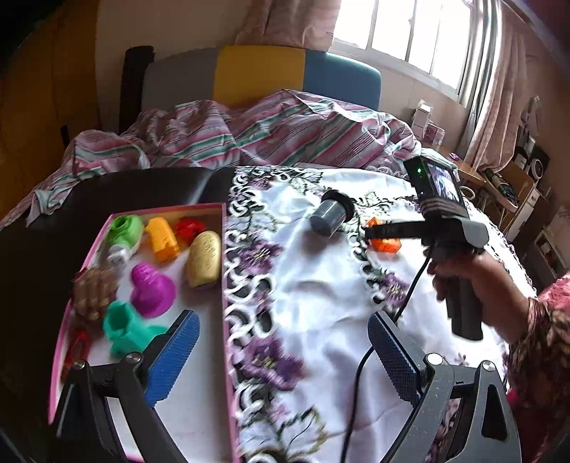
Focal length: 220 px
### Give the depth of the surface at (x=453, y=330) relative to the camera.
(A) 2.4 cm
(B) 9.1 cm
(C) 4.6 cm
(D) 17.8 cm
(D) 17.8 cm

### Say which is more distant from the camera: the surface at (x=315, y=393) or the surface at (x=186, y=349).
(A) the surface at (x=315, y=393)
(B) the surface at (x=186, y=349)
(A) the surface at (x=315, y=393)

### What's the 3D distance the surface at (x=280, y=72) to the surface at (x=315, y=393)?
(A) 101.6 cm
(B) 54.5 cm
(A) 101.6 cm

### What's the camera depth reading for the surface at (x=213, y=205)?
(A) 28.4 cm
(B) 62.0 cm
(A) 28.4 cm

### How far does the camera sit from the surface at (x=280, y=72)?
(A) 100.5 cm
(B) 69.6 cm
(B) 69.6 cm

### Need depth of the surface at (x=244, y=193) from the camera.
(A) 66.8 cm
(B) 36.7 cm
(B) 36.7 cm

